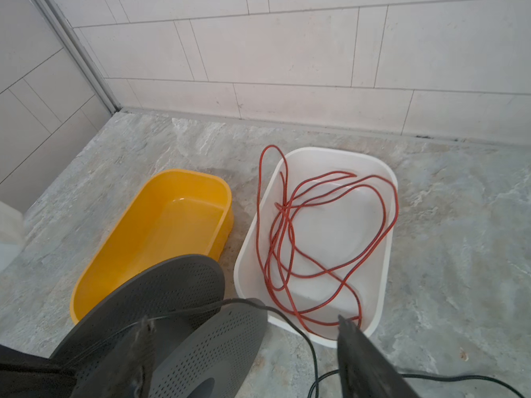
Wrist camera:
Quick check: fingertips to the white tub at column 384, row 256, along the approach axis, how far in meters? 0.165
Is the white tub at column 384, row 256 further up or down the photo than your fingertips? up
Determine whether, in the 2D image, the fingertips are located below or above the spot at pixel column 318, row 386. above
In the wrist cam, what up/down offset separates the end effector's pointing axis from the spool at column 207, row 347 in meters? down 0.096
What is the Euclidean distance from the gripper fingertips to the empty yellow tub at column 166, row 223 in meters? 0.393
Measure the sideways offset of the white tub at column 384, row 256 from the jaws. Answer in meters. right 0.157
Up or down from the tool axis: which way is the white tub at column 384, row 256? down
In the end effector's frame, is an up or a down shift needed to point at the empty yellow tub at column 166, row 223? down
